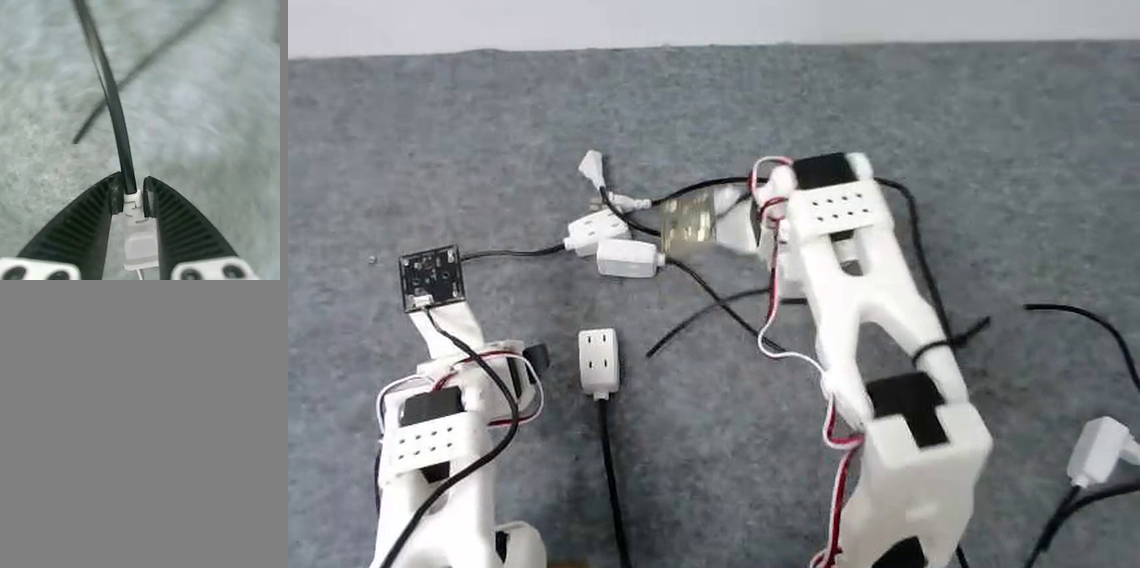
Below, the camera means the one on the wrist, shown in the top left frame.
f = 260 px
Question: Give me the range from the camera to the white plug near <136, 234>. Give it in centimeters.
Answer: I'd estimate 13.3 cm.

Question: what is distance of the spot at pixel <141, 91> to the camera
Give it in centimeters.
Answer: I'd estimate 15.8 cm.

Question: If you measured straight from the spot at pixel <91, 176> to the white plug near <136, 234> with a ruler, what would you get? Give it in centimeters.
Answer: 6.1 cm

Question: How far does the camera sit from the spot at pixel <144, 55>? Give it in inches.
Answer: 5.8 in, roughly.

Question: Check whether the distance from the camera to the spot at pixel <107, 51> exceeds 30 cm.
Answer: Nope.

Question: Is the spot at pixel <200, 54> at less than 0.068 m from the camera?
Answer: Nope.

